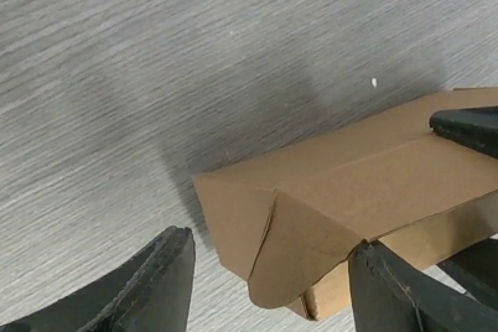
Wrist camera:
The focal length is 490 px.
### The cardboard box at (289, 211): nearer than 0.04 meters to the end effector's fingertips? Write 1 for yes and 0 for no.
1

